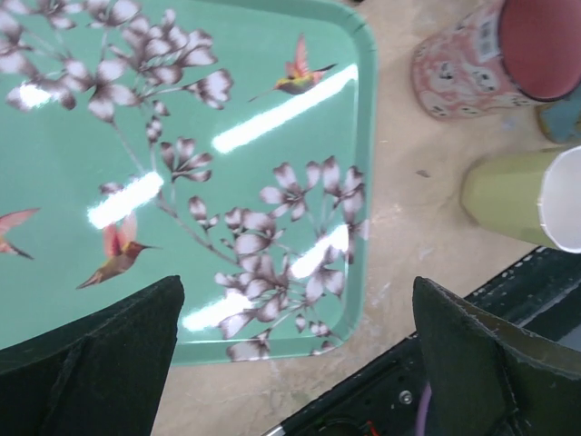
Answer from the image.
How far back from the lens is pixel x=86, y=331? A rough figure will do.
Estimated at 9 cm.
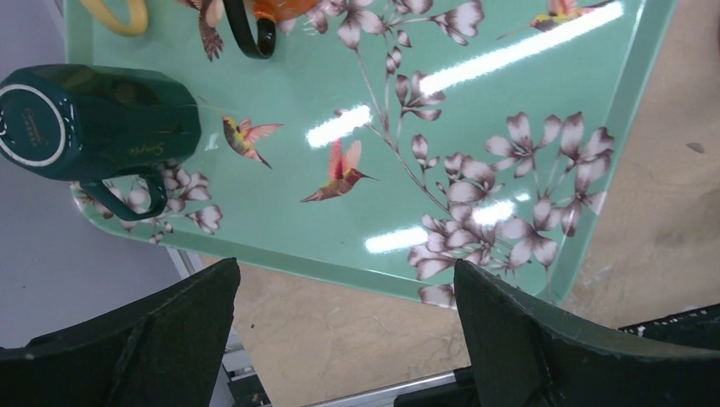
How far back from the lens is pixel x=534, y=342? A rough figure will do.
Estimated at 8 cm.
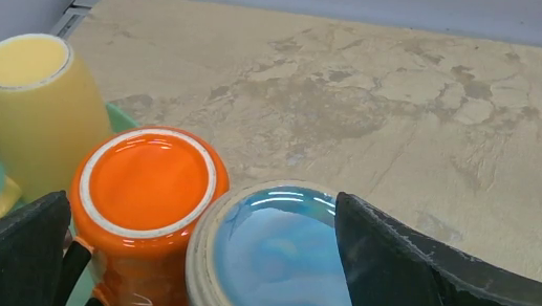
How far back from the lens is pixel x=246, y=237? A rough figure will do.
Estimated at 17 cm.
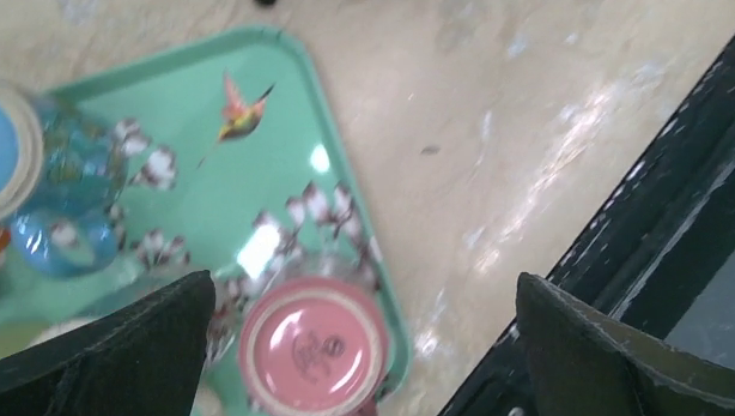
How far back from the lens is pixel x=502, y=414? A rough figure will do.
Estimated at 41 cm.
